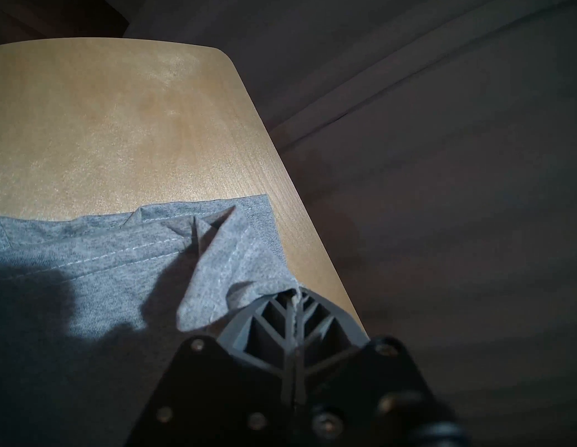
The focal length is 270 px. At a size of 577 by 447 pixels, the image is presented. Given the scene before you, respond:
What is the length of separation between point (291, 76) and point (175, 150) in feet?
2.228

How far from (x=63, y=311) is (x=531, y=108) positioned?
832mm

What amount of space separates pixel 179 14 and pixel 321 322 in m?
1.145

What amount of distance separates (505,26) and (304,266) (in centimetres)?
69.7

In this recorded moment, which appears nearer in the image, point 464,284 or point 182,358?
point 182,358

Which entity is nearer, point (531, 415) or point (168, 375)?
point (168, 375)

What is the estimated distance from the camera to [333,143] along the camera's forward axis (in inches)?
30.80

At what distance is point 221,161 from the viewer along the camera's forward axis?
234mm

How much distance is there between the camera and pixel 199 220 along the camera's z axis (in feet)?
0.586

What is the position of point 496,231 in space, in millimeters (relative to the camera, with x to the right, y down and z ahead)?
(555, 25, 651)

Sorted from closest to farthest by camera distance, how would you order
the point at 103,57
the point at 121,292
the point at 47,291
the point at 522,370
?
the point at 47,291, the point at 121,292, the point at 103,57, the point at 522,370

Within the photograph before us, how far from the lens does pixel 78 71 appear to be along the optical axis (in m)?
0.156

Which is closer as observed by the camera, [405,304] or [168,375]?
[168,375]

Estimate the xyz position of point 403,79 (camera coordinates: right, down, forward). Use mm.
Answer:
(286, -359, 623)

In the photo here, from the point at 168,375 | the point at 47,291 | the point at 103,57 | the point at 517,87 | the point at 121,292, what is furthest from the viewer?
the point at 517,87

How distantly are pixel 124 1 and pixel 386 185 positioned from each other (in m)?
1.300

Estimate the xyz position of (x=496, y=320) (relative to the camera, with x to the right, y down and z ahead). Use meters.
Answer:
(0.629, 0.298, 0.727)

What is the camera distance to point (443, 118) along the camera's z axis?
2.024 feet

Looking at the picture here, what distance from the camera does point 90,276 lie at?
0.409ft

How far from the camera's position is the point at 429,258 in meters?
0.776

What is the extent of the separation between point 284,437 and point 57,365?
125mm

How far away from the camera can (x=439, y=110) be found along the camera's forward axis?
24.17 inches

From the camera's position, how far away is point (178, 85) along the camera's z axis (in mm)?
220
